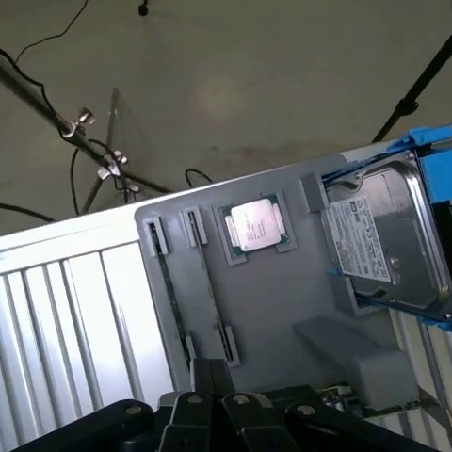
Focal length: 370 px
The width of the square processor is five centimetres.
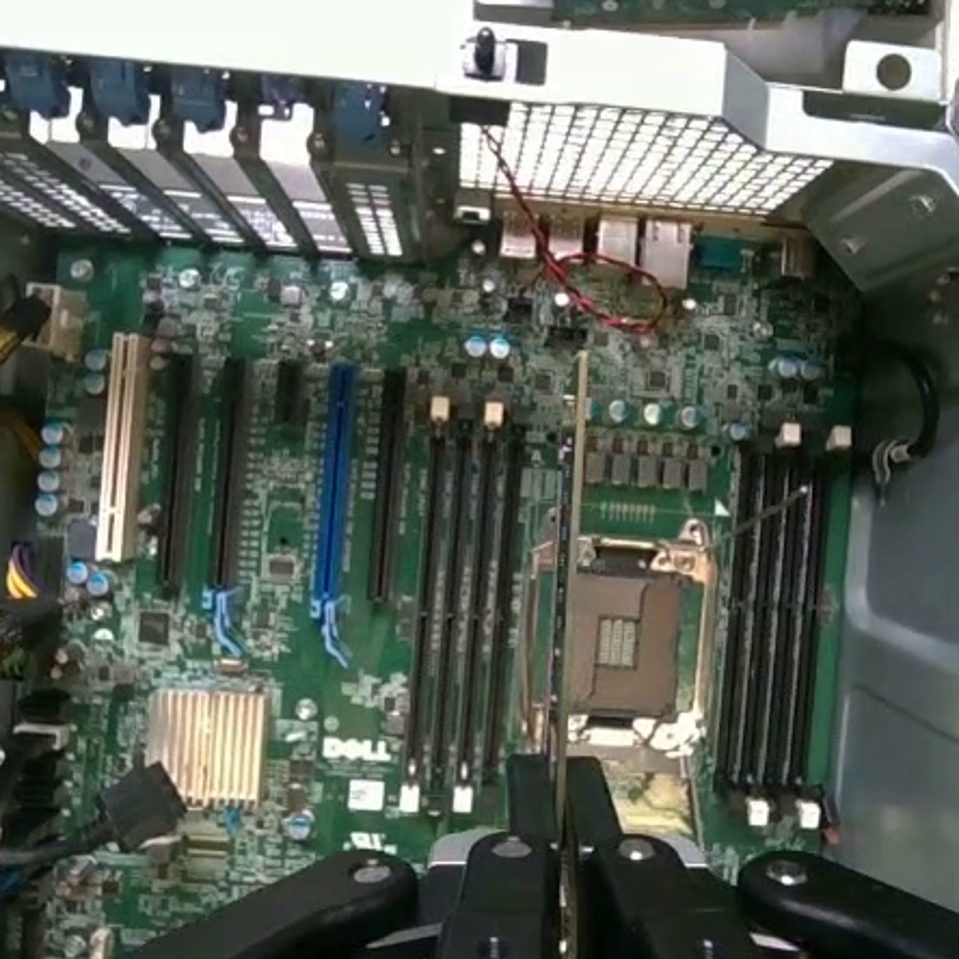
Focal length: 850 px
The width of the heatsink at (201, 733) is four centimetres.
